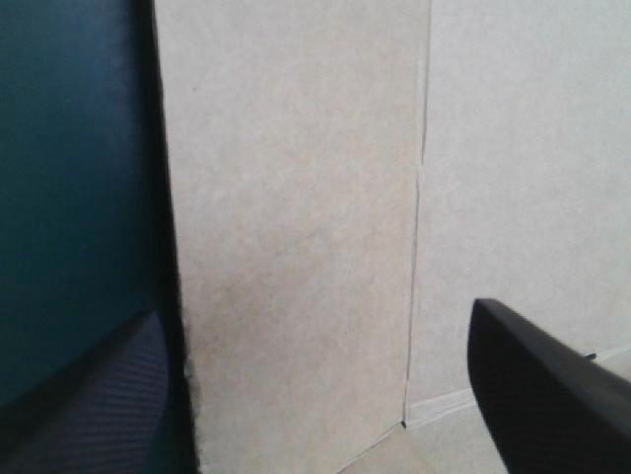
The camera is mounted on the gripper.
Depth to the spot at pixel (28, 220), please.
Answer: 5.2 in
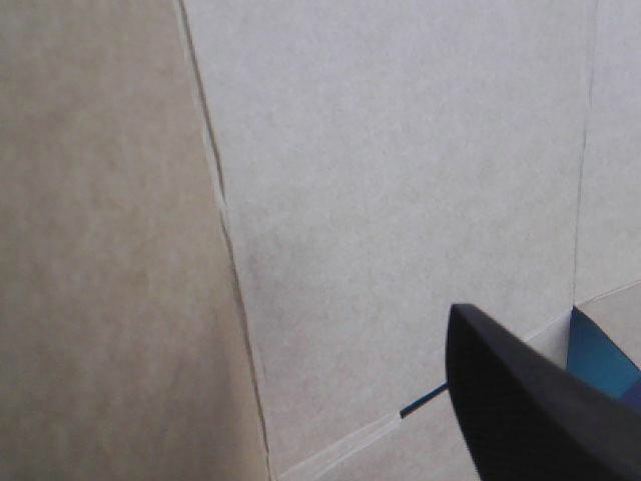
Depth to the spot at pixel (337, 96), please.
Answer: 6.3 in
